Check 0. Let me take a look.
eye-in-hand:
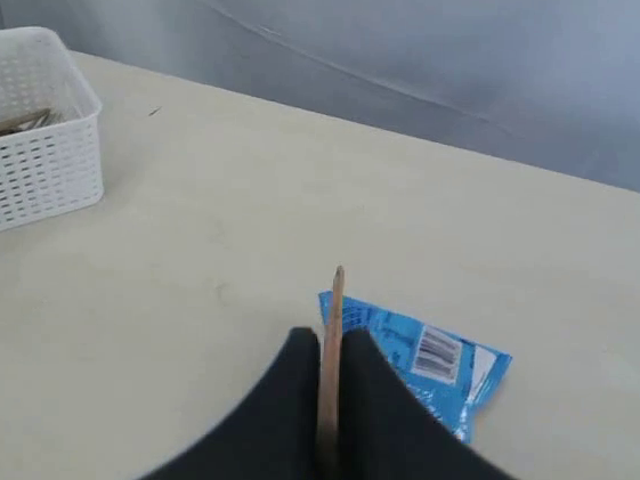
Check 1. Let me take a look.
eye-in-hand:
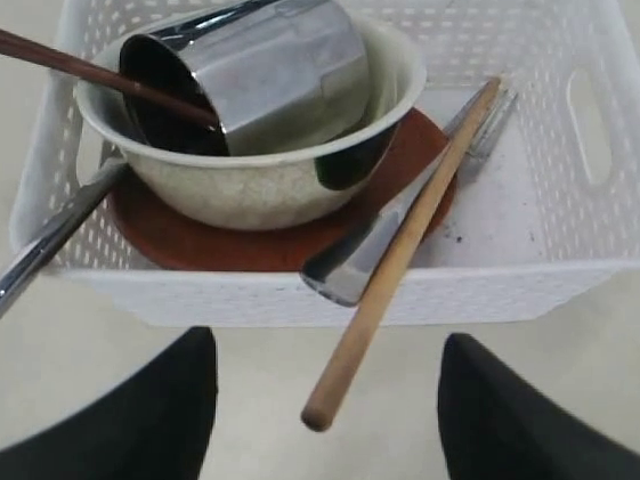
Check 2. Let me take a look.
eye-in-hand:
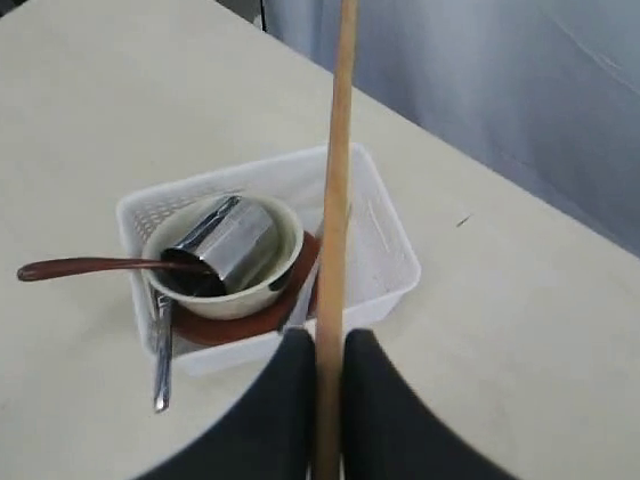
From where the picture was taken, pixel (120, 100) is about 61 cm away.
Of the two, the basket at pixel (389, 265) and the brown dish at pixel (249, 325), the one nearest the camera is the brown dish.
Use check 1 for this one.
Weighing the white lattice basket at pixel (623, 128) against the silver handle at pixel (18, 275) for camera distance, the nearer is the silver handle.
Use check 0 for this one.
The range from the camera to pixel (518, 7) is 76 cm.
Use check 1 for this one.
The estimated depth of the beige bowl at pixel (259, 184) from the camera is 17 cm.
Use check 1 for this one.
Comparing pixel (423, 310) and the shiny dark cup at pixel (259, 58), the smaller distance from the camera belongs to the shiny dark cup at pixel (259, 58).
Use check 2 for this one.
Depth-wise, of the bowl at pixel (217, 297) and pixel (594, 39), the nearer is the bowl at pixel (217, 297).
